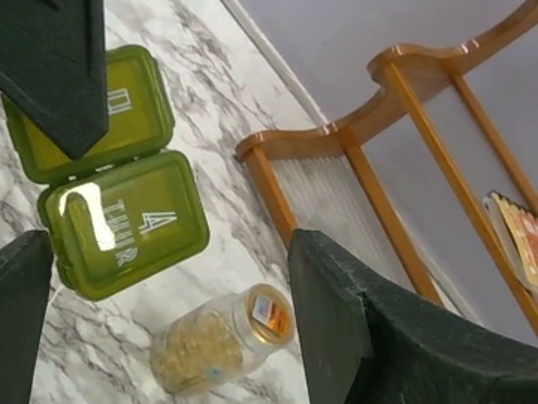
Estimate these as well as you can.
In the real world, how wide is the little green pill box @ (126, 223)? In mm, please. Answer in JSON.
Answer:
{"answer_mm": 39}
If I'm looking through this camera, how far away is the bottle? In mm, please. Answer in JSON.
Answer:
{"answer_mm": 348}
Straight-line distance, the bottle @ (221, 340) to the little green pill box @ (126, 223)? In mm, please. Answer in JSON.
Answer:
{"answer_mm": 220}
